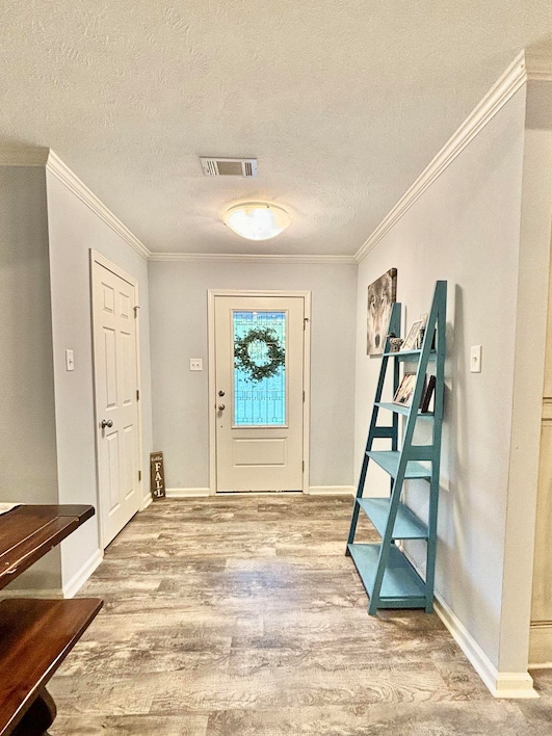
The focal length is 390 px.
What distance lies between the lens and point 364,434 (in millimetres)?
3493

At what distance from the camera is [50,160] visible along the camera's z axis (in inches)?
79.9

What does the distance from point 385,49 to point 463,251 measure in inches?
33.0

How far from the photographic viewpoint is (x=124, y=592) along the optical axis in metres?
2.11

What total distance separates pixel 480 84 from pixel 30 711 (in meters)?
2.65

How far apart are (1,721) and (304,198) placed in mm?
2625

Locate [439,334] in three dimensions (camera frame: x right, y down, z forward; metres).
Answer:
(0.79, -0.16, 1.89)

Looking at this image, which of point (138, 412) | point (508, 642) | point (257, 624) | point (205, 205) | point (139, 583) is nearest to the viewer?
point (508, 642)

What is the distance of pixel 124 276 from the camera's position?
3.05m

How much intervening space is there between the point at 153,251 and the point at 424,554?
3.23 m

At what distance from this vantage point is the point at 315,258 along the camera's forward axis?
377 cm

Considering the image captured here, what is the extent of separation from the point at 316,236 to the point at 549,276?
2002 mm

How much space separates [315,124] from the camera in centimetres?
178

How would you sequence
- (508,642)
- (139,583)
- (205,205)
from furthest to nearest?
(205,205) → (139,583) → (508,642)

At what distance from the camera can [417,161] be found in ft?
6.83

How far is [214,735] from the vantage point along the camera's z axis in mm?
1244

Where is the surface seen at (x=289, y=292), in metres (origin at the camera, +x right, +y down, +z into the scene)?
(0.13, -0.70, 3.76)

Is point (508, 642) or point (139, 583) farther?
point (139, 583)

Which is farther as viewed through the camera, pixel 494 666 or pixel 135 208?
pixel 135 208

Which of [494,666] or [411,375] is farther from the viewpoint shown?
[411,375]

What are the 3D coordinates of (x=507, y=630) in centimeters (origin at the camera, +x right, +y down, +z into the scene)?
(88, 100, 141)

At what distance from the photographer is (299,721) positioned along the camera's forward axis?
4.23ft

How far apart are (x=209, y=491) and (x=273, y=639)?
213cm
